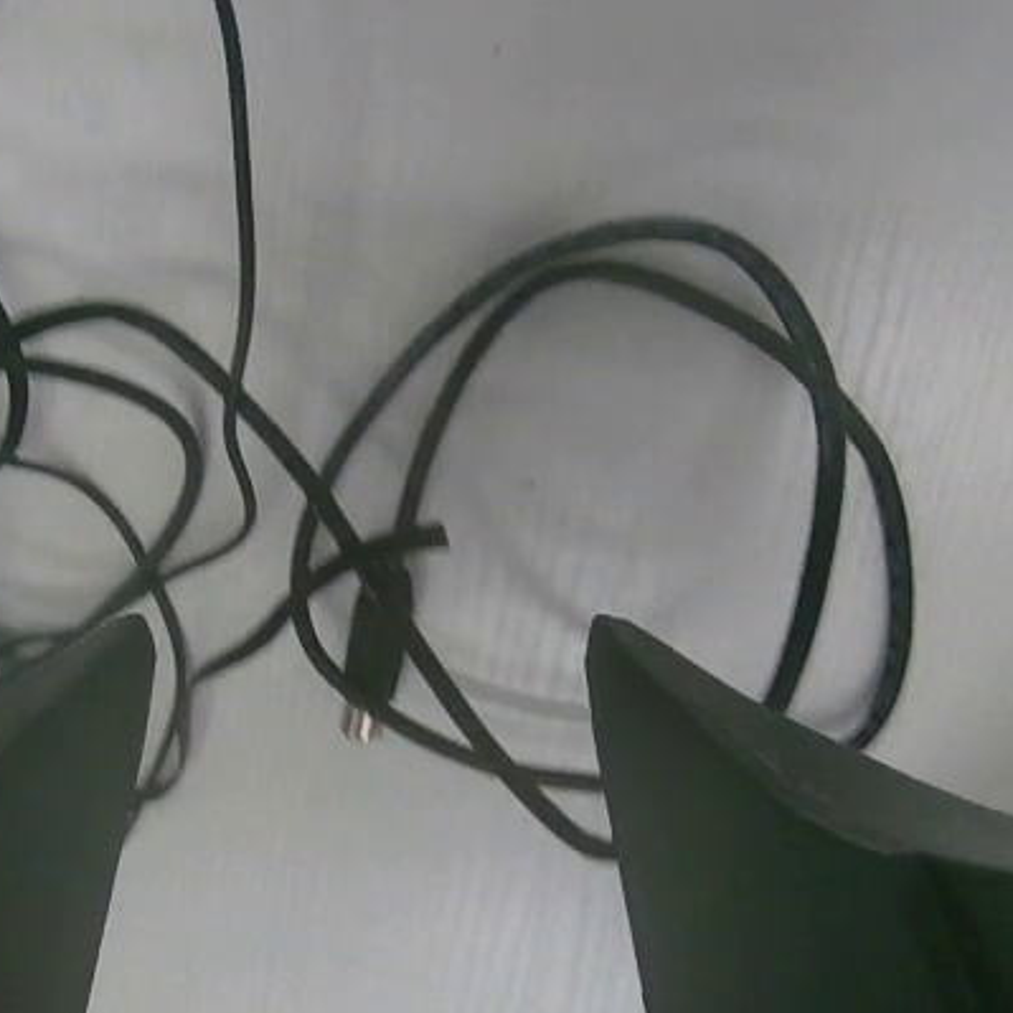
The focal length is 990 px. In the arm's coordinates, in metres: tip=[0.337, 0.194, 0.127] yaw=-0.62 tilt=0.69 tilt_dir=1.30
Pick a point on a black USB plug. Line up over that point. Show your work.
Black USB plug: at (377, 653)
Where the gripper would land: (488, 507)
Gap right in the picture ≈ -0.028 m
Gap up in the picture ≈ -0.041 m
Picture right, in the arm's axes = (cos(yaw), sin(yaw)) = (cos(-0.62), sin(-0.62)) = (0.814, -0.581)
Picture up, in the arm's axes = (-sin(yaw), cos(yaw)) = (0.581, 0.814)
Move = gap right × picture right + gap up × picture up = -0.028 × (0.814, -0.581) + (-0.041) × (0.581, 0.814) = (-0.047, -0.017) m
New position = tip + move = (0.337, 0.194) + (-0.047, -0.017) = (0.290, 0.177) m
Length of the move = √((-0.047)² + (-0.017)²) = 0.050 m
Lined up before moving (within 0.02 m)? 0.050 ≥ 0.02, so no
